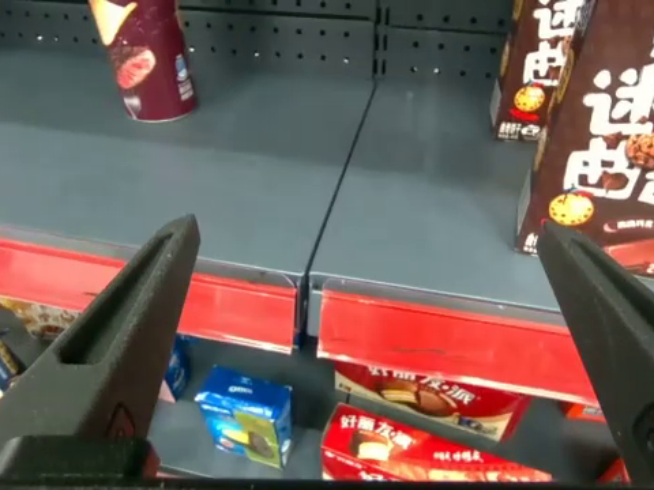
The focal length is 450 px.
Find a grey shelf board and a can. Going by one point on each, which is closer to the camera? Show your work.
Grey shelf board: pixel (418, 233), depth ≈ 27.3 cm
Can: pixel (138, 25), depth ≈ 33.0 cm
Compare the depths: 27.3 < 33.0
Answer: grey shelf board
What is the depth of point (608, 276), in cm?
9.9
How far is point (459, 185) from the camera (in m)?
0.309
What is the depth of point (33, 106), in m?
0.406
